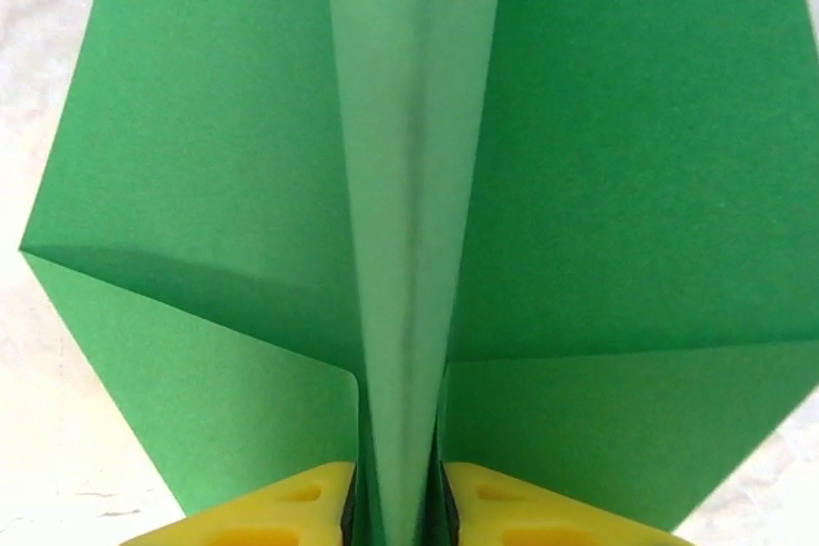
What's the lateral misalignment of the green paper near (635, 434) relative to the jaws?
About 0.035 m to the right.
